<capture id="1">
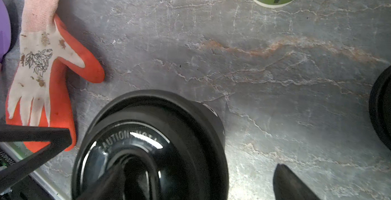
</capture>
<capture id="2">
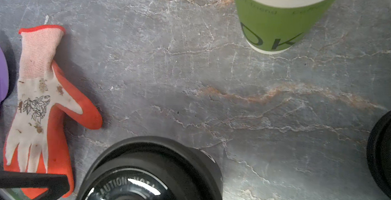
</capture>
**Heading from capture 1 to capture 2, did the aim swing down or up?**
up

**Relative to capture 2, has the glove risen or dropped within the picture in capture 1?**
risen

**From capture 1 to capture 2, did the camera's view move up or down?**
up

